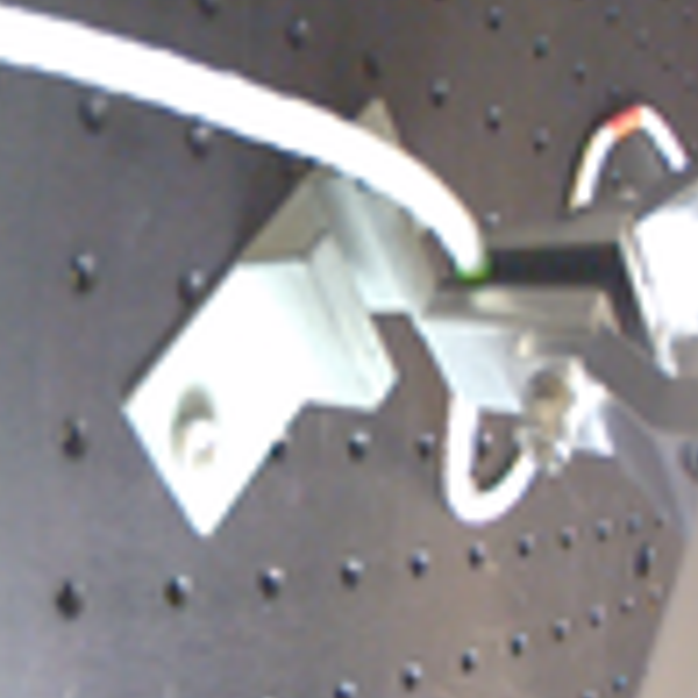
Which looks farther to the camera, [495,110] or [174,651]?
[495,110]

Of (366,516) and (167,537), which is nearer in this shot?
(167,537)

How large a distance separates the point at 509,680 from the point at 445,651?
0.033 m

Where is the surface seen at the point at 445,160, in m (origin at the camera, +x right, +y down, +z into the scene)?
(0.027, -0.039, 0.203)

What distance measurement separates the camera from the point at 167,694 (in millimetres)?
150

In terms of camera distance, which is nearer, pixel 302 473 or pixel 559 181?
pixel 302 473

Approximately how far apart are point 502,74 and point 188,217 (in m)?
0.113

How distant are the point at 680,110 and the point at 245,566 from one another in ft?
0.817

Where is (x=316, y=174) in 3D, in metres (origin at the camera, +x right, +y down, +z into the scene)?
(-0.007, -0.029, 0.166)

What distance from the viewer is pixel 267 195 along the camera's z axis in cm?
16.5

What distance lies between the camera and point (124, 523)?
143mm

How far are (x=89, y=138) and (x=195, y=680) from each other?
0.290 feet

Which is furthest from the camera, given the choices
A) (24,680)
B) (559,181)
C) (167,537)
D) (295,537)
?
(559,181)

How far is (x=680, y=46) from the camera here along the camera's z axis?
1.005 feet

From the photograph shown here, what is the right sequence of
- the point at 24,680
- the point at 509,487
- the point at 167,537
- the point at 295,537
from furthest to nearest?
the point at 509,487 > the point at 295,537 > the point at 167,537 > the point at 24,680

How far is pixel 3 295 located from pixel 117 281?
0.077 feet

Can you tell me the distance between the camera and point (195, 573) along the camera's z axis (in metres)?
0.154

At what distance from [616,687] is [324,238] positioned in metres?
0.208

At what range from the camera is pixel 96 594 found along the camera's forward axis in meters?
0.139

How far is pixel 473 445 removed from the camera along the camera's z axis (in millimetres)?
212

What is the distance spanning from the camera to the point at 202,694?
0.155 metres

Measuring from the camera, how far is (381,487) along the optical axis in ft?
0.618

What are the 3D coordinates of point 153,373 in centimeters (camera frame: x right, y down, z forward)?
(-3.9, 0.4, 14.5)
